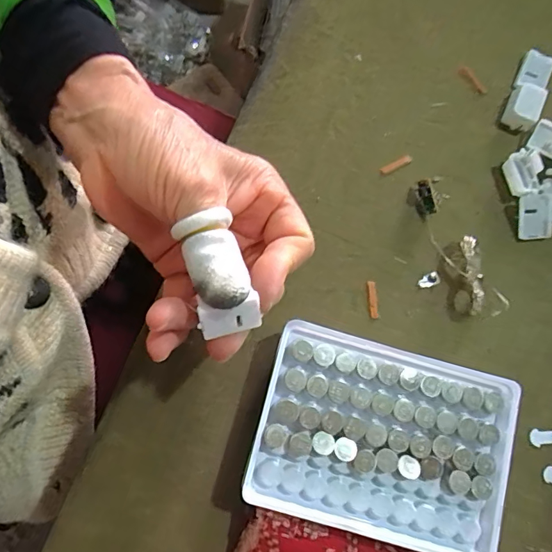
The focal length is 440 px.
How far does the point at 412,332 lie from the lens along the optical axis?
271 mm

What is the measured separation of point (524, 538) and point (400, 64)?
11.86 inches

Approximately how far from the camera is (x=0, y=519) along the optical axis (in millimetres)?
316

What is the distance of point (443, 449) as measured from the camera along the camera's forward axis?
0.757ft

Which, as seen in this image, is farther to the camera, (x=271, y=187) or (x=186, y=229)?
(x=271, y=187)

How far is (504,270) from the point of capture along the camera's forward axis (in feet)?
0.927

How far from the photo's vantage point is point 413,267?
0.907 ft

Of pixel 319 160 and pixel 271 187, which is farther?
pixel 319 160

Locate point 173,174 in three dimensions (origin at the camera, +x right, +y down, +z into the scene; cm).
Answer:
(-4.2, -4.2, 18.1)

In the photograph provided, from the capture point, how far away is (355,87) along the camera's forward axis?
295mm

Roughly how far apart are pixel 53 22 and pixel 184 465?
0.793 feet

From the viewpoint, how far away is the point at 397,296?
0.272 m

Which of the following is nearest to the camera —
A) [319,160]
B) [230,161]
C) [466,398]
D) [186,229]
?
[186,229]

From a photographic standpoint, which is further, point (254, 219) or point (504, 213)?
point (504, 213)

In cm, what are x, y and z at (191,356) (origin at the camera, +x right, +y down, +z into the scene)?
(-4.9, 4.7, 25.3)

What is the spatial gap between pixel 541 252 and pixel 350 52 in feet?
0.585

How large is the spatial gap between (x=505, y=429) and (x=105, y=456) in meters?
0.216

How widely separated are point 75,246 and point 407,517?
243mm

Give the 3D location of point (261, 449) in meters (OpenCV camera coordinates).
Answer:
(-0.008, 0.090, 0.228)

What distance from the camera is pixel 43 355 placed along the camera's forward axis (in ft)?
0.860

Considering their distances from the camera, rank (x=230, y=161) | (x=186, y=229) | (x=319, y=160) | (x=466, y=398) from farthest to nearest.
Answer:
(x=319, y=160), (x=466, y=398), (x=230, y=161), (x=186, y=229)

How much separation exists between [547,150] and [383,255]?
0.125 meters

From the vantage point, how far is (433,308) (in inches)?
10.80
